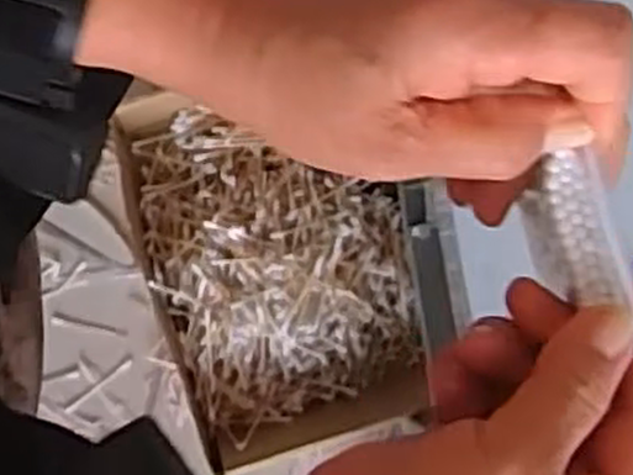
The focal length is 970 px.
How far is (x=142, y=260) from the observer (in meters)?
0.829

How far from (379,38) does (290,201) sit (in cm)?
59.8

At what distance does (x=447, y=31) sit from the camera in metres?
0.248

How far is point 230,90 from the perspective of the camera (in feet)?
0.914

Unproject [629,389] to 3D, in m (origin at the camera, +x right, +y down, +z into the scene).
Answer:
(0.087, 0.041, 0.289)

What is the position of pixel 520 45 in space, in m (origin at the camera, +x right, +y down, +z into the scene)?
(0.051, -0.050, 0.249)

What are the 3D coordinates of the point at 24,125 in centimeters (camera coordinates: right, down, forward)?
(-9.3, -3.6, 30.1)

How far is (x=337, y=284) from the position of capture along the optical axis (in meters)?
0.833

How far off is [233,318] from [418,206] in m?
0.224

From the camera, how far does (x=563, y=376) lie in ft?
0.901

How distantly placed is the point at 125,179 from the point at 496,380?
0.625m

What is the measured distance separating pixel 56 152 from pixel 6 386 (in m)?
0.177

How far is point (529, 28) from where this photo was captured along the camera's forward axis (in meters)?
0.247

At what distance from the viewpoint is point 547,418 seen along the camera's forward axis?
26.6 centimetres

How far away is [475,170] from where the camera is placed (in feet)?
0.900

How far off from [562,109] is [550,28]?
32mm

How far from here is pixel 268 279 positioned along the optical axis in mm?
823
